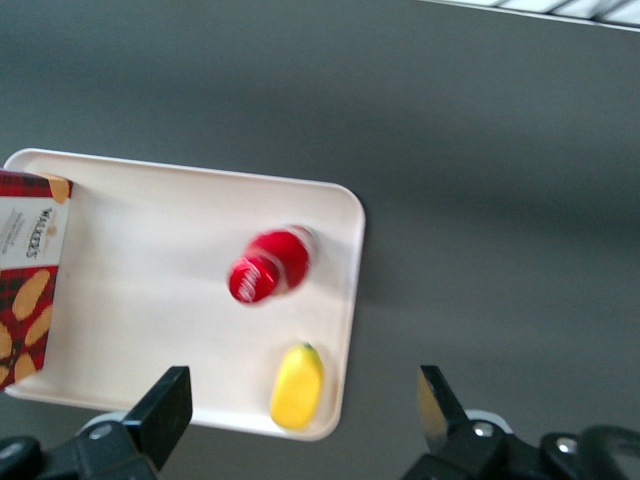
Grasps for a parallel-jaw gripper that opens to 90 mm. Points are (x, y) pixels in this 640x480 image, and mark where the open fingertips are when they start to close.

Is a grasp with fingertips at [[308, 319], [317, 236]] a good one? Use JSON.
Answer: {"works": false, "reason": "misses"}

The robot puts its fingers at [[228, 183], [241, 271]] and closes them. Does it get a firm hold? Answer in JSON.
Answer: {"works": false, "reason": "finger_hits_object"}

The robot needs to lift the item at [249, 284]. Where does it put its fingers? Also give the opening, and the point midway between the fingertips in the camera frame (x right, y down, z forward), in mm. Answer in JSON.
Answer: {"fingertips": [[261, 321], [272, 226]], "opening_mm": 64, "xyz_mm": [-38, 22, 255]}

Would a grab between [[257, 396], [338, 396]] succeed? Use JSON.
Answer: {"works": true}

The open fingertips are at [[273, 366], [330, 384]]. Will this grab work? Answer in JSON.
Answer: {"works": true}

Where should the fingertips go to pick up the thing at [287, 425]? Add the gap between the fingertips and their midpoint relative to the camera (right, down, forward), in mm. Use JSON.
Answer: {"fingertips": [[269, 372], [330, 390]], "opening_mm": 67, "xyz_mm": [-25, 147, 401]}

